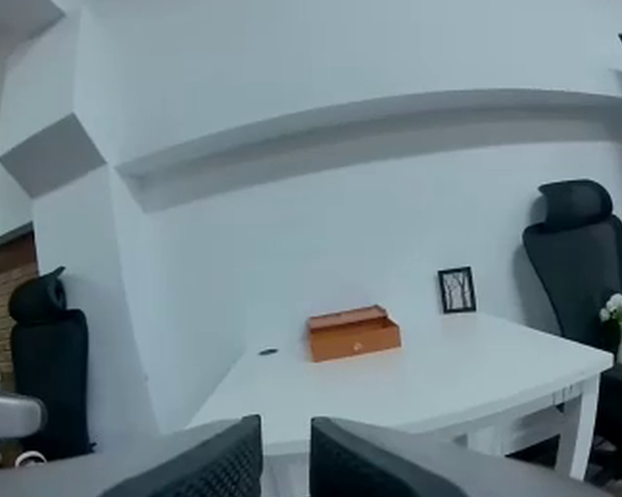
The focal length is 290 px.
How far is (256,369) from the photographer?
789 millimetres

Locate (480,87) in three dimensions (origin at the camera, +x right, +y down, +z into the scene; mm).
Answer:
(645, -607, 966)

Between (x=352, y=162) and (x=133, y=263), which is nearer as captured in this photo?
(x=133, y=263)

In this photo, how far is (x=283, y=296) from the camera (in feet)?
3.504

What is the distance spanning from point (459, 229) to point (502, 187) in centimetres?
27.6

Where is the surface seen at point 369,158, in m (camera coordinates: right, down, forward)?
(0.227, -0.346, 1.099)

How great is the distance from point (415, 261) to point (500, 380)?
2.074 ft

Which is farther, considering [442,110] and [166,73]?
[442,110]

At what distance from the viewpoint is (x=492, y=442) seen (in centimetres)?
107.9

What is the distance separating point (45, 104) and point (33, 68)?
0.796 feet

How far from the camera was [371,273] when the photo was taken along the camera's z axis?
3.537 ft

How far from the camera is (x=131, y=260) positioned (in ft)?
3.088

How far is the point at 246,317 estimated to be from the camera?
106.3cm

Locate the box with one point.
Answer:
[352,334]

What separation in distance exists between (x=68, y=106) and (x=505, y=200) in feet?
5.509

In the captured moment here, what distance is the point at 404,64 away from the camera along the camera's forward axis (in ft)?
3.159

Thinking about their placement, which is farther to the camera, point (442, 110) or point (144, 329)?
point (442, 110)

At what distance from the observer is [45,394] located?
27.35 inches
